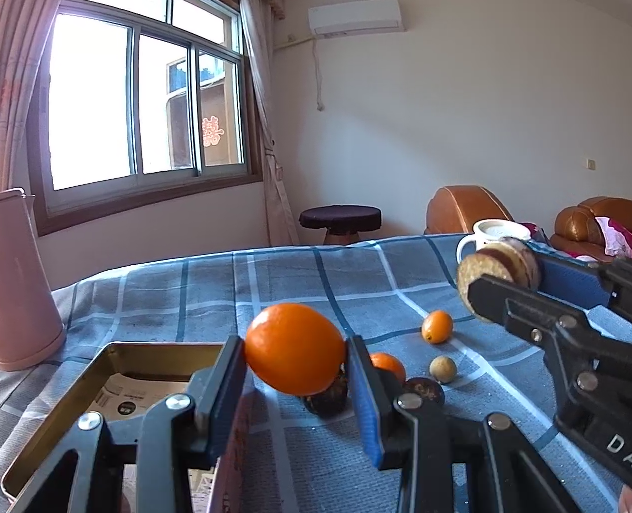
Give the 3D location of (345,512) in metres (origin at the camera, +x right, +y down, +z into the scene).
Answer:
(0.021, 0.157, 0.139)

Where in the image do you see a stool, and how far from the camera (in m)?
(341, 219), 2.094 m

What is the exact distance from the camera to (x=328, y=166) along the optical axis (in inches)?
100.76

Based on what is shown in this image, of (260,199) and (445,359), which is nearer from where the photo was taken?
(445,359)

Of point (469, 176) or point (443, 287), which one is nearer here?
point (443, 287)

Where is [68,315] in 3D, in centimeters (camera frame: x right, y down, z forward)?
(-39.4, 9.2, 36.5)

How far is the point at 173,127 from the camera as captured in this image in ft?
5.139

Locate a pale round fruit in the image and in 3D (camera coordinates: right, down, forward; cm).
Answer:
(443, 369), at (11.8, 10.2, 24.9)

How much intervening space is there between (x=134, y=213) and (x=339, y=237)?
1.402m

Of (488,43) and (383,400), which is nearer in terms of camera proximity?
(383,400)

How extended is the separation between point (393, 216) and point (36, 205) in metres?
2.440

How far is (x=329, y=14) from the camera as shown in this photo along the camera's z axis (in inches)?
79.38

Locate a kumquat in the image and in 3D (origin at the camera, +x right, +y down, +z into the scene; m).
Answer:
[437,327], at (0.134, 0.076, 0.311)

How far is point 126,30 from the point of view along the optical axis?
3.441ft

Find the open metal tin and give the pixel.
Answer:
(52, 429)

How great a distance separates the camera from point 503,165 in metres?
2.138

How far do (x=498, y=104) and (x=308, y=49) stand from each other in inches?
66.81

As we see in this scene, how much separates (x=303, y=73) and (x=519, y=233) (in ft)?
8.320

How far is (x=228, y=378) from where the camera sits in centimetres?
8.9

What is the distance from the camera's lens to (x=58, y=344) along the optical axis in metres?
0.298

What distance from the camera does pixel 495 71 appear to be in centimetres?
190.3
